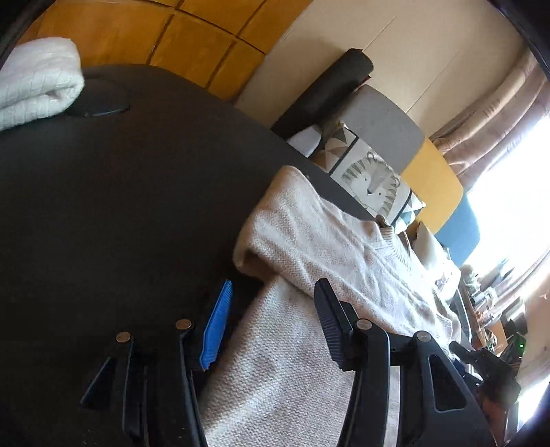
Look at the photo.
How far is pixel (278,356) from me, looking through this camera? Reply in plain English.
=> The distance from the camera to pixel (278,356) comes out to 10 centimeters.
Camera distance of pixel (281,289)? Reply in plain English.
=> Seen from the camera, pixel (281,289) lies at a depth of 14 centimeters.
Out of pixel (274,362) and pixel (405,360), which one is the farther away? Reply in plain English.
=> Of pixel (274,362) and pixel (405,360), the one farther from the camera is pixel (274,362).
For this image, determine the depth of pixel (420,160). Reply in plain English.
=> Relative to the camera, pixel (420,160) sits at a depth of 76 centimeters.
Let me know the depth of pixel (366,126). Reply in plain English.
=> The depth of pixel (366,126) is 76 centimeters.
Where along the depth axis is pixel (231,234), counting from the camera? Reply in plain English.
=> From where the picture was taken, pixel (231,234) is about 16 centimeters away.
